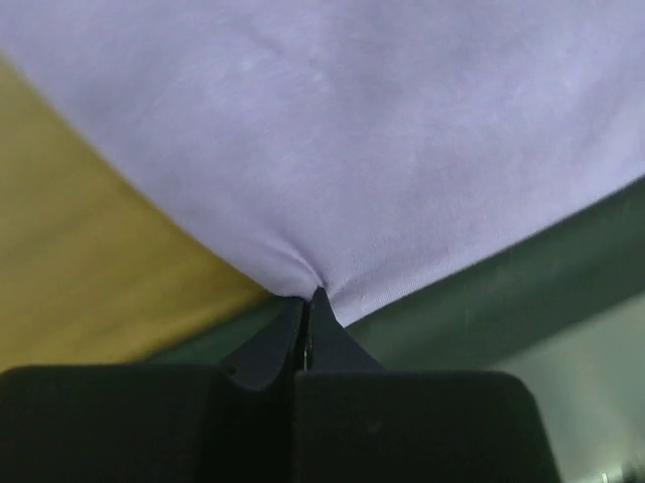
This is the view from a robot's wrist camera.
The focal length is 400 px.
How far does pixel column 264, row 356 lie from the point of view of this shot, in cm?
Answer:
8.3 cm
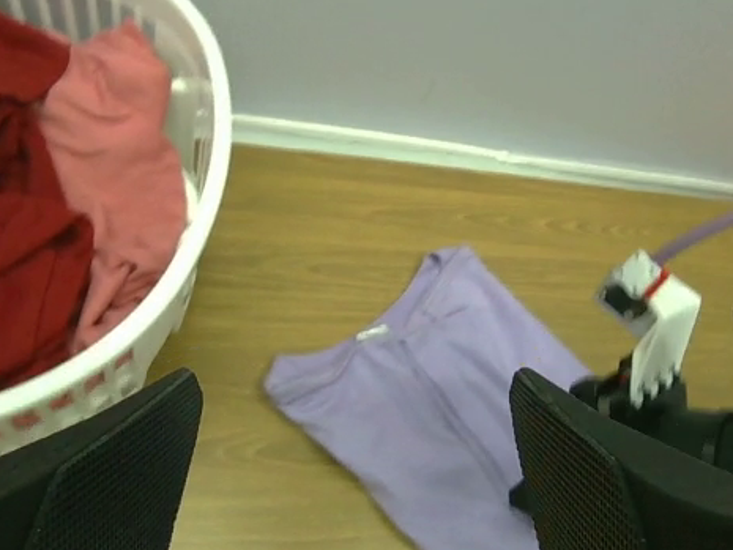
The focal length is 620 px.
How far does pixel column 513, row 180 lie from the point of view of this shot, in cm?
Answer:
67.6 cm
